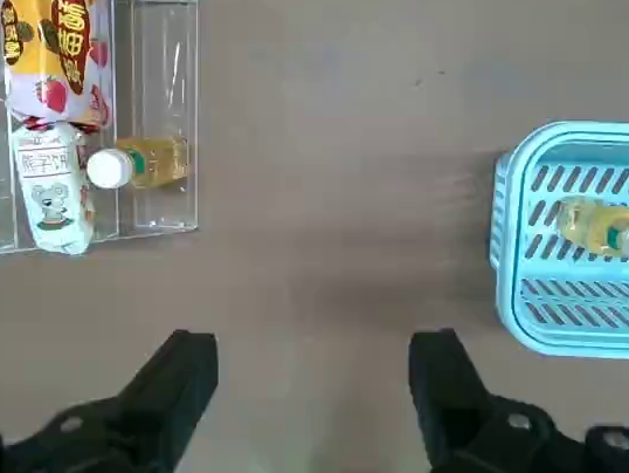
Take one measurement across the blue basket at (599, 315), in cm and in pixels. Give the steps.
True size: about 23.2 cm
Opposite edges: (600, 357), (608, 122)
Size in pixels = sqrt((608 - 600)^2 + (357 - 122)^2) = 235 px
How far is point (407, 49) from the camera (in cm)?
59.4
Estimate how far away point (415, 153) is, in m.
0.612
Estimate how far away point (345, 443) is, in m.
0.673
